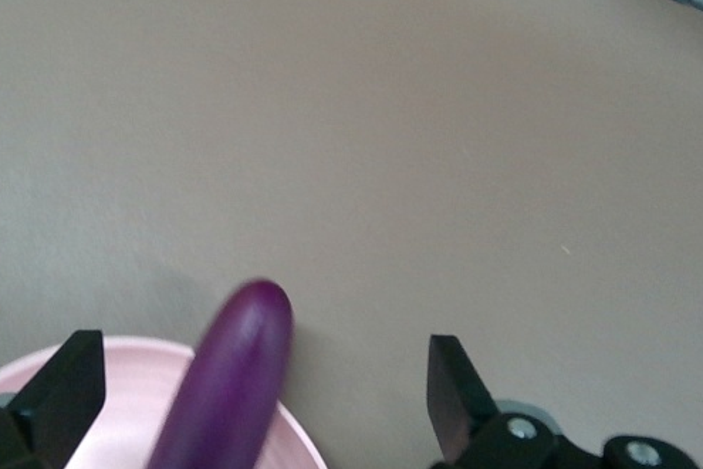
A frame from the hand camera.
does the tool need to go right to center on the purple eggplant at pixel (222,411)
No.
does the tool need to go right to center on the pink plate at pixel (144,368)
No.
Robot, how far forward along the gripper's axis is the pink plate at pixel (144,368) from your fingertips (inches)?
3.1in from the fingertips.
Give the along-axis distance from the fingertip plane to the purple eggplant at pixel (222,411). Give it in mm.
The purple eggplant at pixel (222,411) is 35mm ahead.
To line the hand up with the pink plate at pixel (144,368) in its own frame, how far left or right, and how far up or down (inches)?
It's 2.4in left and 1.6in down in the gripper's frame.
